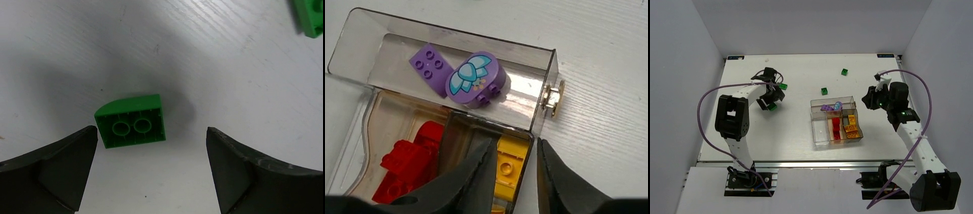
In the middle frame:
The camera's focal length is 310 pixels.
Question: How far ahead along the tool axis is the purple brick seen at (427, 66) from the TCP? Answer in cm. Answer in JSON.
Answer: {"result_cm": 17.2}

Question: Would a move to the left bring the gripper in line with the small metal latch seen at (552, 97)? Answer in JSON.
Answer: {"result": false}

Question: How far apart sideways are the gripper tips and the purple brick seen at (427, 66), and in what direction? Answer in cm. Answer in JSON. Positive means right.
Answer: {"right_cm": -10.8}

